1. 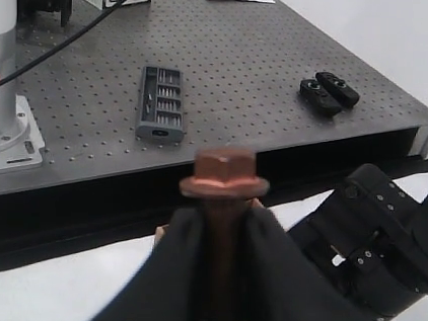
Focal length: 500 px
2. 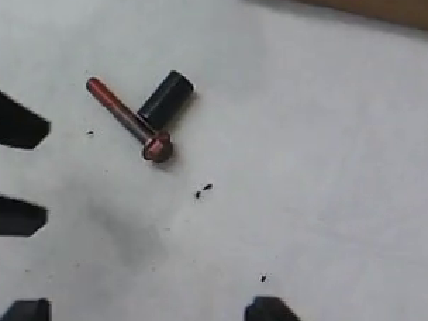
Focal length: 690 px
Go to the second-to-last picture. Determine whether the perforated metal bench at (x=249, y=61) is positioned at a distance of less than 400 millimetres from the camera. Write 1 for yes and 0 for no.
0
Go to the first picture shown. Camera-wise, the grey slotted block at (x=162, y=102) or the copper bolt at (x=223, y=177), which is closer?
The copper bolt, I think.
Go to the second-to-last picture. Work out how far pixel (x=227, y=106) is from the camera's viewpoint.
Roughly 812 millimetres from the viewpoint.
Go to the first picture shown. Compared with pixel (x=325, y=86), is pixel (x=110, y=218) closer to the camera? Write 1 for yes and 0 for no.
1
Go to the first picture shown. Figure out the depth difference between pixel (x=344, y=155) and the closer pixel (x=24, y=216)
It's 241 millimetres farther away.
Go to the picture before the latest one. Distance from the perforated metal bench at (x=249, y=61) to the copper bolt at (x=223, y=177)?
The distance is about 871 millimetres.
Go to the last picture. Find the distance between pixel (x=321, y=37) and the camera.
Approximately 413 millimetres.
